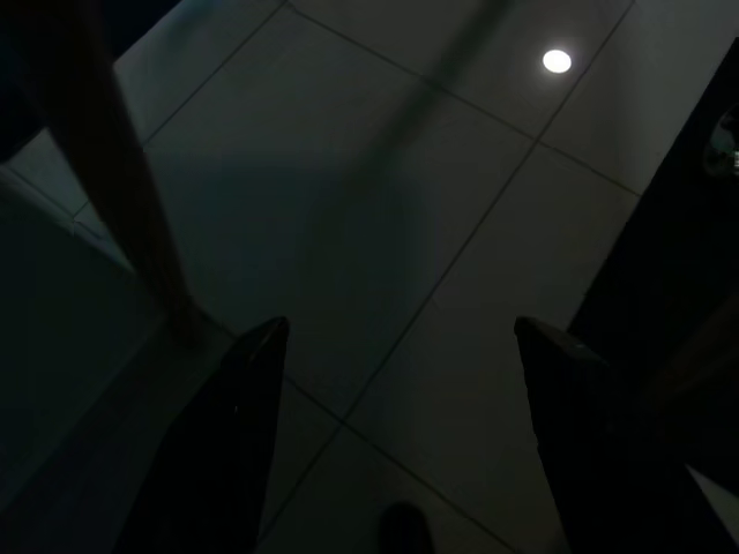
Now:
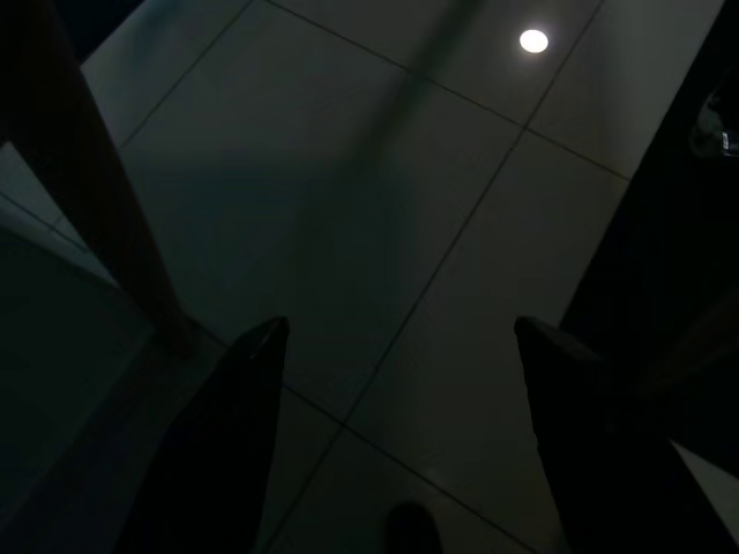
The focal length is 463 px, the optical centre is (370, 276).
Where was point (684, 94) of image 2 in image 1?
[698, 115]
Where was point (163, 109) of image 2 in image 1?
[187, 108]
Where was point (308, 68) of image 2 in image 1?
[329, 75]
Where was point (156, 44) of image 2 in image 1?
[185, 46]
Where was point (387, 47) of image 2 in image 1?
[406, 58]
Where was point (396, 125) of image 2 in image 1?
[411, 133]
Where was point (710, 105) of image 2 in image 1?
[723, 124]
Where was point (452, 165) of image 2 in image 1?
[463, 174]
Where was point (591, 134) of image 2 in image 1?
[603, 150]
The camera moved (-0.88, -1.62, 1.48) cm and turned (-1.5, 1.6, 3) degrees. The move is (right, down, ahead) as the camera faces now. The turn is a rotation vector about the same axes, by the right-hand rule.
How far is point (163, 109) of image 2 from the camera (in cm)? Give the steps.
Same point in image 1: (187, 108)
Lens distortion: small
Corrected for the turn = (187, 108) rotated by (1.5, -1.6, -3) degrees = (161, 102)
Shift in y = 102 - 109 = -7 px, too small to triangulate
Depth by eye ≈ 84.2 cm
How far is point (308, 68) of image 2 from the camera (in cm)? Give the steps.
Same point in image 1: (329, 75)
Lens distortion: small
Corrected for the turn = (329, 75) rotated by (1.5, -1.6, -3) degrees = (304, 63)
Shift in y = 63 - 68 = -5 px, too small to triangulate
Depth by eye ≈ 85.2 cm
